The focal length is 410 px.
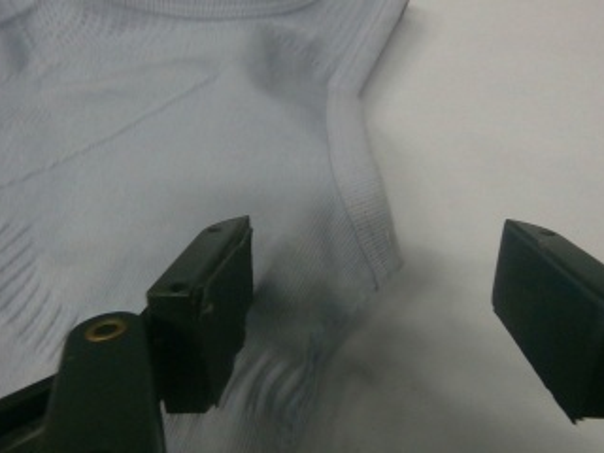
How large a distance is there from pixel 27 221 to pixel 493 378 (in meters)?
0.19

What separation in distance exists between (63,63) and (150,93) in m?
0.06

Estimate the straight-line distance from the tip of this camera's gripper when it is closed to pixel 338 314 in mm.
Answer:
44

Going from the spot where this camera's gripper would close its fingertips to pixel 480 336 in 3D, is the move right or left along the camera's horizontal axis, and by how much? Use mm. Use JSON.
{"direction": "right", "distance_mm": 47}

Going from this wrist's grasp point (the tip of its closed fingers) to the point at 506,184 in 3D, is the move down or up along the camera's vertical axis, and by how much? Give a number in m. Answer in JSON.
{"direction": "up", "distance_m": 0.027}

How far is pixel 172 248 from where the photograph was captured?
0.17m

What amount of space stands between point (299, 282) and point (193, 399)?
75mm

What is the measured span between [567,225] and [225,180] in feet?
0.47

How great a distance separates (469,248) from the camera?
0.16 meters

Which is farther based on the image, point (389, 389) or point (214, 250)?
point (389, 389)

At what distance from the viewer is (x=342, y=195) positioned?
0.17 m

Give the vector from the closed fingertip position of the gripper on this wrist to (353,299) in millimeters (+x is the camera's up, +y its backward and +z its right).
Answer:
(-18, -39, 2)

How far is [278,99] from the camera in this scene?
0.659ft

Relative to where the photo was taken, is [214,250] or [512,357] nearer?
[214,250]

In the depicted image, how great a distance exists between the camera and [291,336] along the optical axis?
133 millimetres

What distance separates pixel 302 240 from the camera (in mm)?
158

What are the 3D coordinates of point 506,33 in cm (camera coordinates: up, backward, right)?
(11.0, -22.4, 11.7)

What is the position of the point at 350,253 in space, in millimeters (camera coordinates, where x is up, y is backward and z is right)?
(-11, -158, 19)

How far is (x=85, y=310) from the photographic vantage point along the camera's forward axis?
152mm

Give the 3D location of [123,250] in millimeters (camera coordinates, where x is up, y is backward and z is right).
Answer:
(-9, -168, -71)

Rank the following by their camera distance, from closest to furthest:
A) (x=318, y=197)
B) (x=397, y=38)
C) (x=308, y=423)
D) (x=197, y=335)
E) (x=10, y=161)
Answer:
(x=197, y=335) < (x=308, y=423) < (x=318, y=197) < (x=10, y=161) < (x=397, y=38)

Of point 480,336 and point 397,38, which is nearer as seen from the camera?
point 480,336

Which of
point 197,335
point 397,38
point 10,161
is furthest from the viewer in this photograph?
point 397,38

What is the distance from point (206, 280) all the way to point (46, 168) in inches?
6.28

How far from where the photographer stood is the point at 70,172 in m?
0.19

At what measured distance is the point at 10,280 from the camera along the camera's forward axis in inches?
6.57

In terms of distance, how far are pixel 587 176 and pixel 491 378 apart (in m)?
0.10
